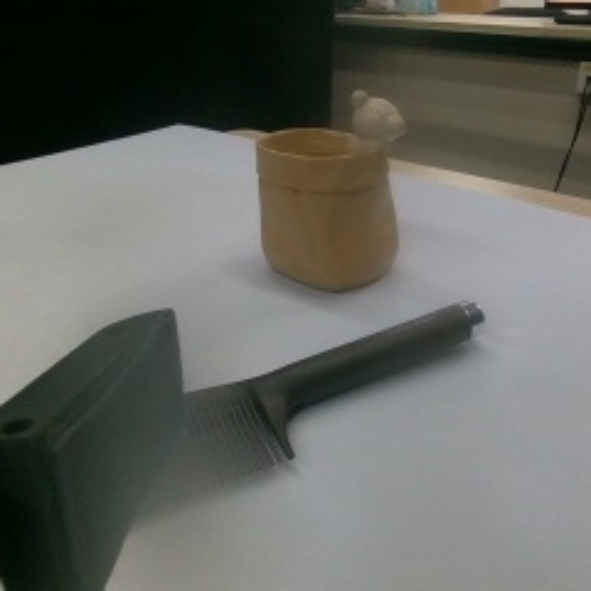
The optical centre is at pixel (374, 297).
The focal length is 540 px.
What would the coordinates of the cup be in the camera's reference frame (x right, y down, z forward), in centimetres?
(-2.4, -4.8, 28.3)
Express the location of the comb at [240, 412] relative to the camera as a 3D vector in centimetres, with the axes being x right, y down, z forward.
(-5.2, 4.5, 20.6)
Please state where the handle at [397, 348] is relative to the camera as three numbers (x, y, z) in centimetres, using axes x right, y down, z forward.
(1.0, 2.3, 23.9)
